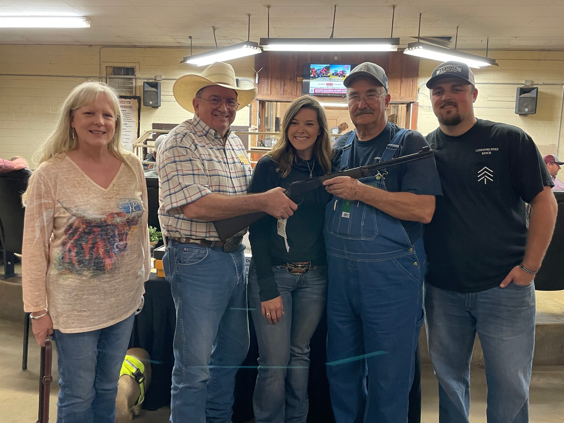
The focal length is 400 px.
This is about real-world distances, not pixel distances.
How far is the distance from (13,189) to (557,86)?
27.8 feet

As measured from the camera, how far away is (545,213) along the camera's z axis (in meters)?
1.61

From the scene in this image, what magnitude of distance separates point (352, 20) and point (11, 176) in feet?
16.3

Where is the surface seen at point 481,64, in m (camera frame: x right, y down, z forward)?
(3.21, -2.36, 6.35)

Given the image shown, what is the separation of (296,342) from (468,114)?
1252mm

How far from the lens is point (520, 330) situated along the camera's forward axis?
63.9 inches

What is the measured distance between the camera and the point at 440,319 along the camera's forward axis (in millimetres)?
1766

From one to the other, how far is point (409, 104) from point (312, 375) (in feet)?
21.4

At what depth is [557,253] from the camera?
2.75 meters

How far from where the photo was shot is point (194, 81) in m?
1.82

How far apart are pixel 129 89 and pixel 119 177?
707cm

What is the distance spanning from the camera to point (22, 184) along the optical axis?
3.06m

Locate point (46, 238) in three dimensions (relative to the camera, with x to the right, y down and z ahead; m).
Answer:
(-0.86, 0.10, 1.44)

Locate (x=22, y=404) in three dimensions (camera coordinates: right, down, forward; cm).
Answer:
(-156, 116, 238)

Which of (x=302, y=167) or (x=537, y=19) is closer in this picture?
(x=302, y=167)

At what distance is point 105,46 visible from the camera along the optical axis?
776 centimetres

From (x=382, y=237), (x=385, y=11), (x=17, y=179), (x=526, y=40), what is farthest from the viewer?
(x=526, y=40)

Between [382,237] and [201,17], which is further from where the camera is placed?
[201,17]

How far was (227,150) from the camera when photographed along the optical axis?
183cm

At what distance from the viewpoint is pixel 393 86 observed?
7379 mm

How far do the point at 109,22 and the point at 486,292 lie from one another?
270 inches

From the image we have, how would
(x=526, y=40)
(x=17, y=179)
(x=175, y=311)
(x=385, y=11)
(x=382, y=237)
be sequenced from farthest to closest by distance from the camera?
(x=526, y=40)
(x=385, y=11)
(x=17, y=179)
(x=175, y=311)
(x=382, y=237)

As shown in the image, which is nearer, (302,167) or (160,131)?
(302,167)
